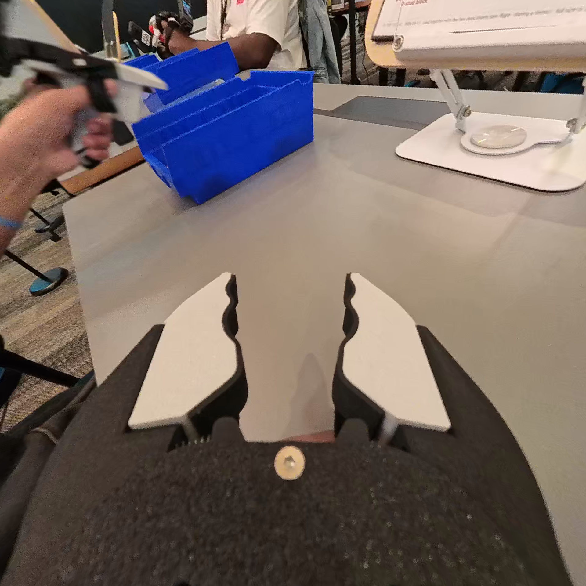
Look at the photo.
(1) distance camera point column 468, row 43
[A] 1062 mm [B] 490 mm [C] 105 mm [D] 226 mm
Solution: D
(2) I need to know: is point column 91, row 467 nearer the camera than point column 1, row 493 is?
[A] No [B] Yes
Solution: B
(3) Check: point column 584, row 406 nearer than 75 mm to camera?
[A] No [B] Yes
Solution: A
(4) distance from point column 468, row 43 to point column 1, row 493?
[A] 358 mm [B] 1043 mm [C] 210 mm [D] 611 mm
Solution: D
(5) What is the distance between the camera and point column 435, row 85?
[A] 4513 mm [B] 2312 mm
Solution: B
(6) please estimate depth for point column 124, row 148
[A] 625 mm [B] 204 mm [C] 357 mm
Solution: A
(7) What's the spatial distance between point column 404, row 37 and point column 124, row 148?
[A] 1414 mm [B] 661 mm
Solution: B
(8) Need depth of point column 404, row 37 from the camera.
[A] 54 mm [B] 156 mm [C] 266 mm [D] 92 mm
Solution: C
